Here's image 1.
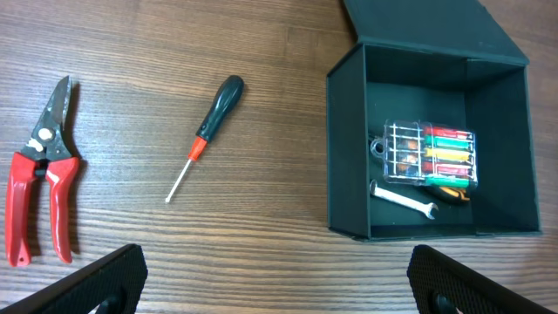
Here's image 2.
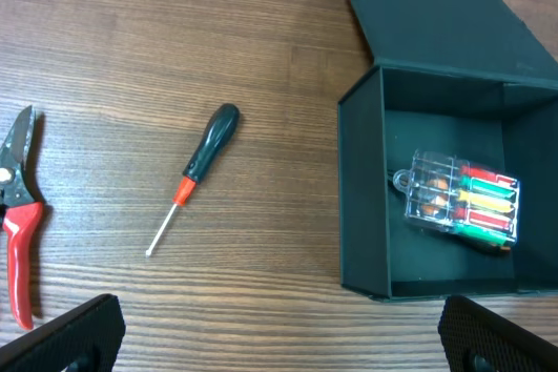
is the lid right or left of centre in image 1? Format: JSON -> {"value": "right"}
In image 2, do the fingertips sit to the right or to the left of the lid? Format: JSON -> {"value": "left"}
